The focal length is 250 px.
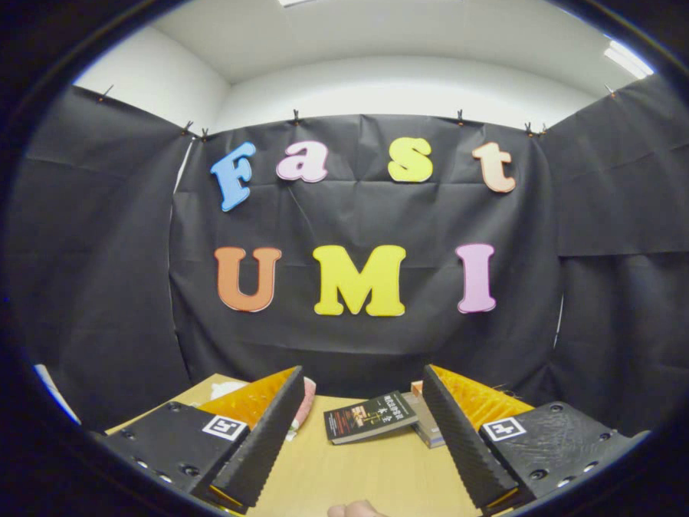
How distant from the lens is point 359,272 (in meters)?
0.959

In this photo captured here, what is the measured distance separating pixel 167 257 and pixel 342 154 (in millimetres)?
1070

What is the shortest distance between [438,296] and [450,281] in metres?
0.083

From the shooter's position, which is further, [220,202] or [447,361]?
[220,202]

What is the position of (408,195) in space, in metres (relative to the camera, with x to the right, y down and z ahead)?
(0.256, -0.299, 0.960)

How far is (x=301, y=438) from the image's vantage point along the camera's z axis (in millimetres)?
541

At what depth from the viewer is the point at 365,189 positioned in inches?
39.27

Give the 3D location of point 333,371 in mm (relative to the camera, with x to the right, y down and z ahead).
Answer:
(-58, 524, 906)

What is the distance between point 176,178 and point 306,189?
0.821m

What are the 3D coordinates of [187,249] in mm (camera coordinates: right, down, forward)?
(-795, -50, 1058)

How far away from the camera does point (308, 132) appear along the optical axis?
1081 mm

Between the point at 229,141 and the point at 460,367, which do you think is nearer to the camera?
the point at 460,367

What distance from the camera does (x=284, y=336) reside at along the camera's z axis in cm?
96.6

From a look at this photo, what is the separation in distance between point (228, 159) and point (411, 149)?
0.932 meters

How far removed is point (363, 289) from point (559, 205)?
0.961 meters

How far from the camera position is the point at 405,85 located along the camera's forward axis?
3.499 ft

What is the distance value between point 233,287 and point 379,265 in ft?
2.161

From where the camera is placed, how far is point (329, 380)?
903 millimetres

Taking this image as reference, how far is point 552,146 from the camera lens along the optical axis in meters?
0.716

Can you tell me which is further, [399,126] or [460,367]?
[399,126]

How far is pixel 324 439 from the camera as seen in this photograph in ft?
1.777

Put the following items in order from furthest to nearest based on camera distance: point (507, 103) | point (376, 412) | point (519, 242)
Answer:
point (507, 103)
point (519, 242)
point (376, 412)

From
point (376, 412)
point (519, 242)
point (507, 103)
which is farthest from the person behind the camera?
point (507, 103)
